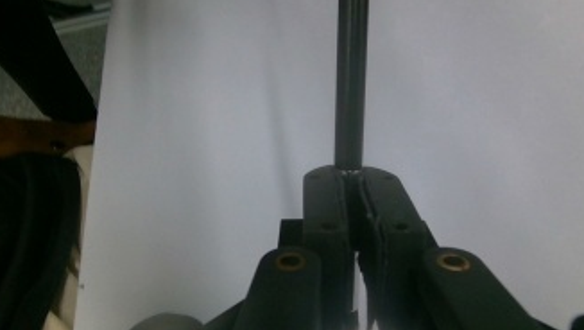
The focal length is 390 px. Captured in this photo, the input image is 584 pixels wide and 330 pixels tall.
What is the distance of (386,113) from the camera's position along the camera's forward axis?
227mm

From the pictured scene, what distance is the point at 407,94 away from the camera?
0.23 metres

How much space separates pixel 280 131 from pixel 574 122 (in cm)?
16.5

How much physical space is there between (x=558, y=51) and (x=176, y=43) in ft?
0.81

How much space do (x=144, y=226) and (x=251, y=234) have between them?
0.198 feet

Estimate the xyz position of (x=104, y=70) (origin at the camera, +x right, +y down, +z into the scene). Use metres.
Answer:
(-0.127, -0.064, 0.273)

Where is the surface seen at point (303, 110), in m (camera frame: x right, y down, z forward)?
(0.007, -0.033, 0.236)

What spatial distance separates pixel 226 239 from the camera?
20.6 cm

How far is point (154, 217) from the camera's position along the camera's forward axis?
0.22 m

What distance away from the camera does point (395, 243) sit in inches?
2.60

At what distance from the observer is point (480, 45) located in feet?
0.78

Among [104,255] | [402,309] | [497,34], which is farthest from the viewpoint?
[497,34]

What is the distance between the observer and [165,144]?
0.24 m

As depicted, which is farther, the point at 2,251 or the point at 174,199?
the point at 2,251

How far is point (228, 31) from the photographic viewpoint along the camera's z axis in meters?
0.27

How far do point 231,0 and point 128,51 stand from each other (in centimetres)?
8.1

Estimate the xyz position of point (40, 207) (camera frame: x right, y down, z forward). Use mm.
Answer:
(-194, 33, 310)

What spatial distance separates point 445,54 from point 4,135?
39.4 centimetres

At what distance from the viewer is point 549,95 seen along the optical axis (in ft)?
0.71

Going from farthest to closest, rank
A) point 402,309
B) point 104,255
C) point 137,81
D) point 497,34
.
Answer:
1. point 137,81
2. point 497,34
3. point 104,255
4. point 402,309

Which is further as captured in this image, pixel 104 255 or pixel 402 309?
pixel 104 255

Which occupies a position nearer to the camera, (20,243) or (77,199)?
(20,243)

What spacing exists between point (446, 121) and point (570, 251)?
0.297 feet
